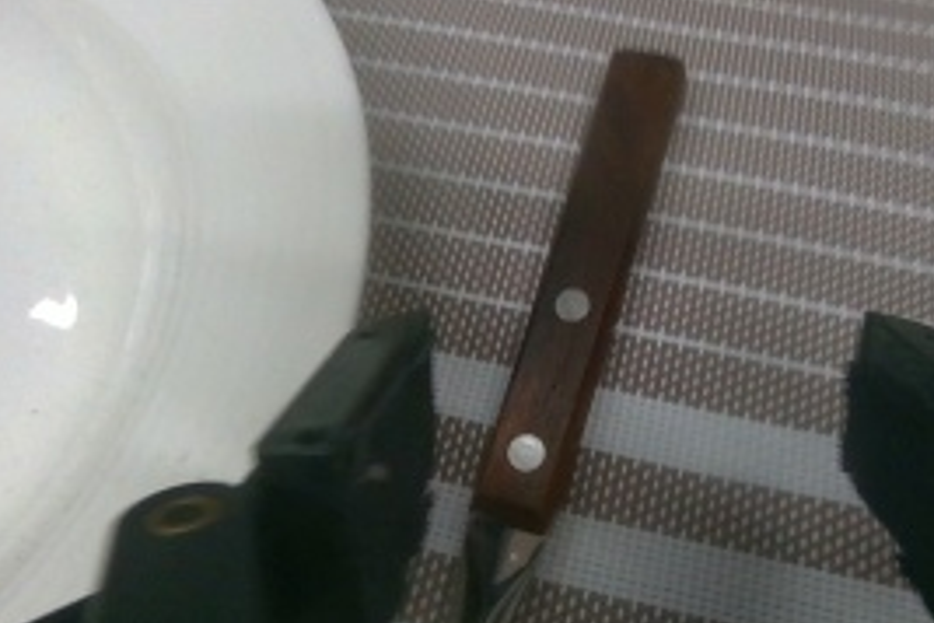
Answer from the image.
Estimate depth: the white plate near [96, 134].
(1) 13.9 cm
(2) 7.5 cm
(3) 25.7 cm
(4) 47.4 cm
1
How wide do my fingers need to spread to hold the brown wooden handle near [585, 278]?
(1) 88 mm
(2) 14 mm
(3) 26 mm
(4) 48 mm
2
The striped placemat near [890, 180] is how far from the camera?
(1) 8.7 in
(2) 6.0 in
2
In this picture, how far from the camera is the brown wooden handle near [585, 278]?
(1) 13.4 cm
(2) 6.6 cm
1
